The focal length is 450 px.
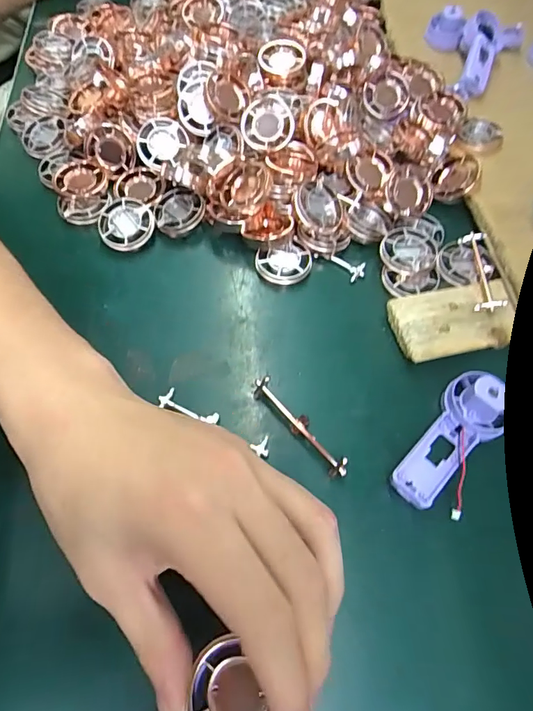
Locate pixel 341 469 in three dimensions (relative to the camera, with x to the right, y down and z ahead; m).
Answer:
(0.041, 0.063, 0.247)

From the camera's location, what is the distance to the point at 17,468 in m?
0.256

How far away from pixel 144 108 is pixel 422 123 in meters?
0.226

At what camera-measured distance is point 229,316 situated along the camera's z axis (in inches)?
12.11

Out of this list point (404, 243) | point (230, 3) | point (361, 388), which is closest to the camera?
point (361, 388)

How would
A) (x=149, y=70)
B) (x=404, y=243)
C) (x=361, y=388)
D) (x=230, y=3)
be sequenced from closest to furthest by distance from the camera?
(x=361, y=388) < (x=404, y=243) < (x=149, y=70) < (x=230, y=3)

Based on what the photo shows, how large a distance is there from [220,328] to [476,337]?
0.546 ft

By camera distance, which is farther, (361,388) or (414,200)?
(414,200)

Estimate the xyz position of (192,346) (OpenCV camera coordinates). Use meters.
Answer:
(-0.048, -0.006, 0.296)

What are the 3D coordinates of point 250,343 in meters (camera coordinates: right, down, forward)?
(-0.011, -0.008, 0.297)

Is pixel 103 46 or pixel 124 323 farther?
pixel 103 46

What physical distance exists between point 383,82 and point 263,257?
19.5 centimetres

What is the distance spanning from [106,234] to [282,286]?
132 mm

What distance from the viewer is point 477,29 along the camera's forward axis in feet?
1.369

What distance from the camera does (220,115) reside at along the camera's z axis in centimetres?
35.1

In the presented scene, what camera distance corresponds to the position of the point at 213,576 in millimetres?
144

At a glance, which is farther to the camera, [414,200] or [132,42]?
[132,42]

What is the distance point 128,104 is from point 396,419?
32.3 centimetres

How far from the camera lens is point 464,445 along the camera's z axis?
262 millimetres

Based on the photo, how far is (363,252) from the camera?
1.083 ft

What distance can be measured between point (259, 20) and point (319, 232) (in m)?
0.240

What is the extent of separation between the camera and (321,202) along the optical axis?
1.070 feet

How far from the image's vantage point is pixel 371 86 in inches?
14.91
